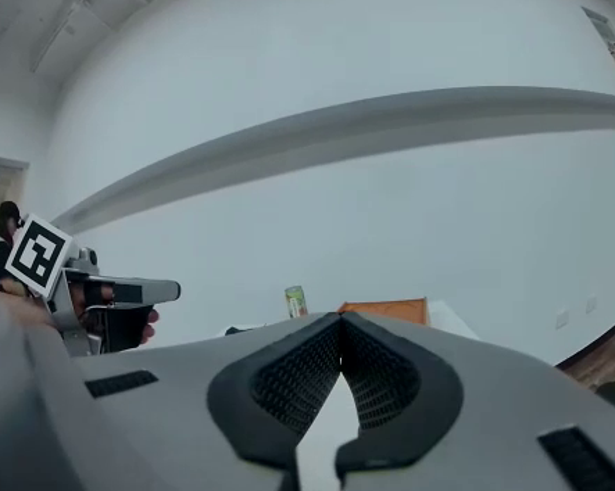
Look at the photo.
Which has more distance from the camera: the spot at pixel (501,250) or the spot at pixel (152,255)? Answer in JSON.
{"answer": "spot at pixel (152,255)"}
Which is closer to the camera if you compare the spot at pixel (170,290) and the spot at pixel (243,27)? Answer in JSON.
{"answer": "spot at pixel (170,290)"}
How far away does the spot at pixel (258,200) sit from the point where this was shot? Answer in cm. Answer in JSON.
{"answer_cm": 87.0}
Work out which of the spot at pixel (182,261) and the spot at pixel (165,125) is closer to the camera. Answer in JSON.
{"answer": "spot at pixel (165,125)"}
